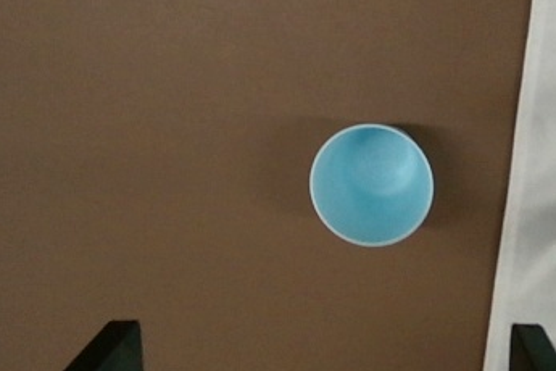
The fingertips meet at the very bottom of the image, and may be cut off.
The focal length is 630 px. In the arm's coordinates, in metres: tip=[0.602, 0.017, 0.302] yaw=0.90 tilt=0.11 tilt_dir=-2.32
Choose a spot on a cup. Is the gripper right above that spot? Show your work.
Cup: pixel (371, 181)
Spot straight below the gripper: (395, 177)
Error right in the image ≈ -0.018 m
Error up in the image ≈ -0.004 m
Image right, in the arm's axes = (cos(yaw), sin(yaw)) = (cos(0.90), sin(0.90)) = (0.622, 0.783)
Image up, in the arm's axes = (-sin(yaw), cos(yaw)) = (-0.783, 0.622)
Move = error right * image right + error up * image up = -0.018 * (0.622, 0.783) + (-0.004) * (-0.783, 0.622) = (-0.008, -0.017) m
Target = tip + move = (0.602, 0.017) + (-0.008, -0.017) = (0.594, 0.000) m
Distance to move = sqrt((-0.008)^2 + (-0.017)^2) = 0.019 m
Lined up (within 0.02 m)? 0.019 < 0.02, so yes
